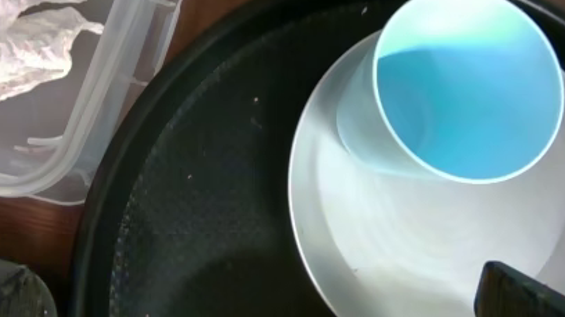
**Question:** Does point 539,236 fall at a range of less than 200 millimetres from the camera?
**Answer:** No

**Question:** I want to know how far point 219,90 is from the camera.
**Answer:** 242 millimetres

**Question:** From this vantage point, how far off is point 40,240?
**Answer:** 220 millimetres

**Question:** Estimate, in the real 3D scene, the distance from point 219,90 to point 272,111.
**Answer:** 31 millimetres

